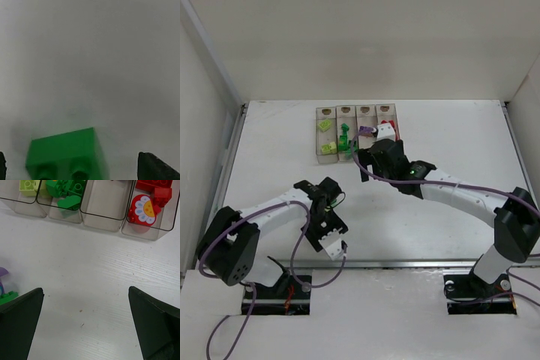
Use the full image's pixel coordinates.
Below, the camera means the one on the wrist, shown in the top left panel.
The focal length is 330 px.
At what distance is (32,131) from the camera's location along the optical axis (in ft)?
0.510

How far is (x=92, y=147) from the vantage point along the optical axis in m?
0.141

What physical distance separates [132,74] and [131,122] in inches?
0.96

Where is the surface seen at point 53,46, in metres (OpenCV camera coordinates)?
(-0.015, -0.017, 0.135)

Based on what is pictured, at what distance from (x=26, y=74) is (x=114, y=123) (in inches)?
1.79

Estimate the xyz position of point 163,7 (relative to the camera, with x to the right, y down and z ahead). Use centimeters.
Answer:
(2.7, -3.0, 12.7)

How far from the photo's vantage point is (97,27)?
13.1 cm

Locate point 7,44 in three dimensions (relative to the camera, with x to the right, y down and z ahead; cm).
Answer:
(-3.3, -1.8, 13.5)

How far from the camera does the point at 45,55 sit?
13.7 centimetres

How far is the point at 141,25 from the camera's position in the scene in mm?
131

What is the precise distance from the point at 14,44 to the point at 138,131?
6.8 centimetres

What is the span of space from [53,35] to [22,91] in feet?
0.098

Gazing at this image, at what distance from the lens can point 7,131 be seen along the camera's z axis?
15.6cm

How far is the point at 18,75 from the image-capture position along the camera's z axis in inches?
5.58

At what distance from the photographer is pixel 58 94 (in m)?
0.145

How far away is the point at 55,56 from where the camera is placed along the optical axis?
13.7 cm
